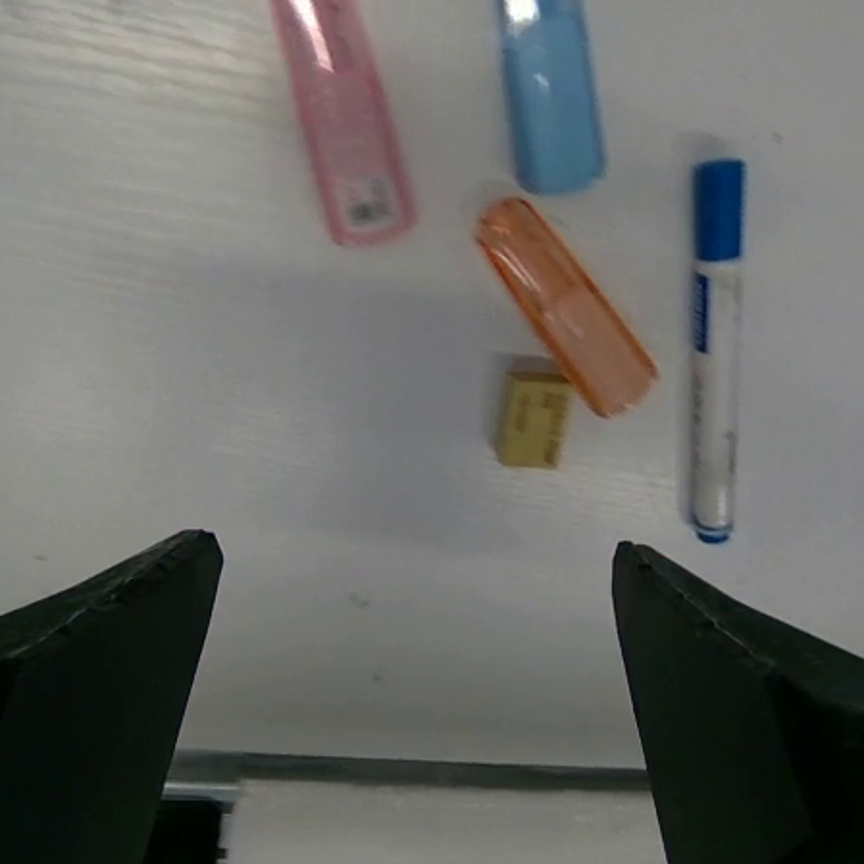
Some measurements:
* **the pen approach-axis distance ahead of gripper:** 0.122 metres
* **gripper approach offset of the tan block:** 0.102 metres
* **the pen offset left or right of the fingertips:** 0.101 metres to the right
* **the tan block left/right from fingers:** 0.038 metres to the right
